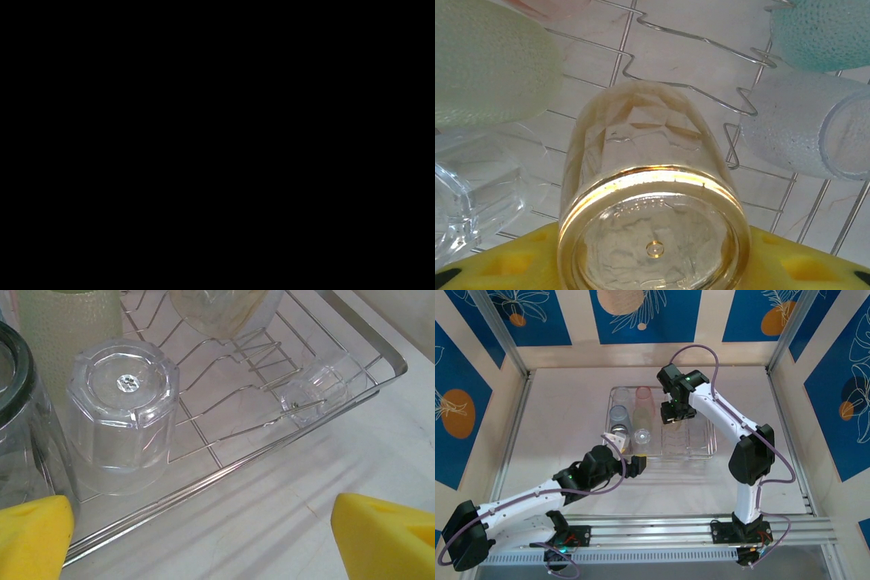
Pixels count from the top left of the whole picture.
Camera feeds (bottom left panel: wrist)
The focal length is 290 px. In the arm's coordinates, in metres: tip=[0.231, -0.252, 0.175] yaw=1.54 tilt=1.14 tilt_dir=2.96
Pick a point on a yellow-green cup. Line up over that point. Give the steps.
Yellow-green cup: pixel (70, 319)
Spot straight below the gripper: (137, 576)
Offset right in the image ≈ -0.074 m
Offset up in the image ≈ 0.123 m
Image right, in the arm's axes = (cos(yaw), sin(yaw)) = (cos(1.54), sin(1.54)) = (0.031, 1.000)
Image up, in the arm's axes = (-sin(yaw), cos(yaw)) = (-1.000, 0.031)
Move = offset right × image right + offset up × image up = -0.074 × (0.031, 1.000) + 0.123 × (-1.000, 0.031) = (-0.125, -0.070) m
Goal = tip + move = (0.231, -0.252) + (-0.125, -0.070) = (0.106, -0.322) m
Distance to move = √((-0.125)² + (-0.070)²) = 0.143 m
Lined up already (within 0.02 m)? 0.143 ≥ 0.02, so no
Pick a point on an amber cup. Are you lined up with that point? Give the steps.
Amber cup: pixel (226, 297)
Spot straight below the gripper: (137, 576)
Offset right in the image ≈ 0.028 m
Offset up in the image ≈ 0.166 m
Image right, in the arm's axes = (cos(yaw), sin(yaw)) = (cos(1.54), sin(1.54)) = (0.031, 1.000)
Image up, in the arm's axes = (-sin(yaw), cos(yaw)) = (-1.000, 0.031)
Move = offset right × image right + offset up × image up = 0.028 × (0.031, 1.000) + 0.166 × (-1.000, 0.031) = (-0.165, 0.033) m
Goal = tip + move = (0.231, -0.252) + (-0.165, 0.033) = (0.066, -0.219) m
Distance to move = √((-0.165)² + 0.033²) = 0.168 m
Lined up (within 0.02 m)? 0.168 ≥ 0.02, so no
